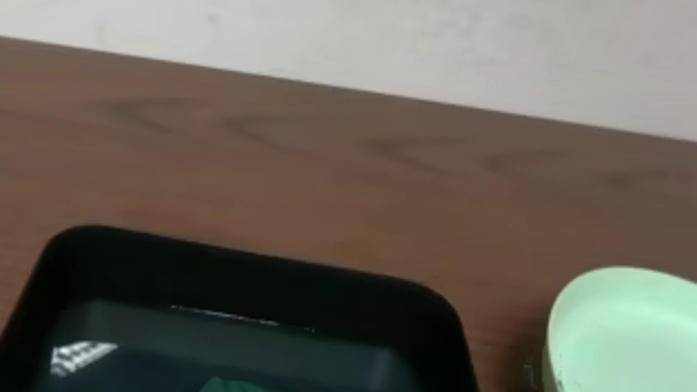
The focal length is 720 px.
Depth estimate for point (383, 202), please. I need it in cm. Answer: 48.1
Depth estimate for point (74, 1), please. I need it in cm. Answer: 54.4
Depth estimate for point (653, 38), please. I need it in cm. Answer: 65.1
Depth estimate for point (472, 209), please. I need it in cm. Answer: 50.5
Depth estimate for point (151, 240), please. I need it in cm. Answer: 32.3
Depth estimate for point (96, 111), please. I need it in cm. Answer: 48.6
